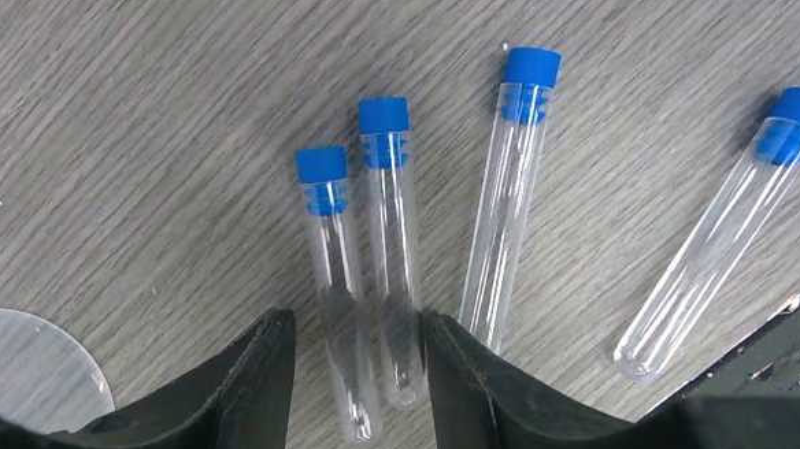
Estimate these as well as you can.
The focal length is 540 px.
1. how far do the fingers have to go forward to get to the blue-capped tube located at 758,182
2.4 cm.
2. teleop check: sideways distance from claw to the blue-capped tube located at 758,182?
Right: 10.6 cm.
